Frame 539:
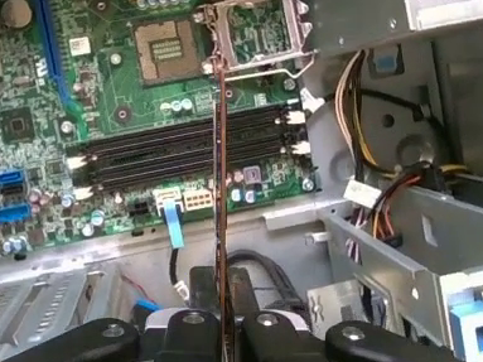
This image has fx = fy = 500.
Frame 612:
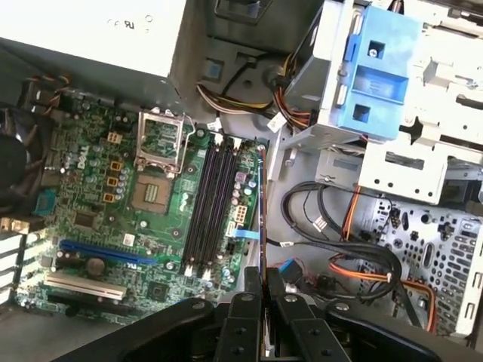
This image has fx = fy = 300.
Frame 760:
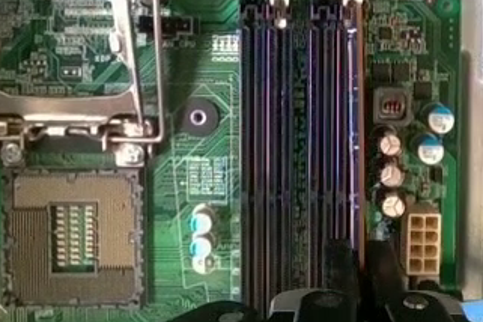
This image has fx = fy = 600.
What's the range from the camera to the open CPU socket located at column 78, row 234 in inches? around 7.1 inches
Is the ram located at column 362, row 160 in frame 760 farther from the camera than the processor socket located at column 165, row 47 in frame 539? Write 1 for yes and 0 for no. 0
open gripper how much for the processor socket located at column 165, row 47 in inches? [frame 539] around 1.6 inches
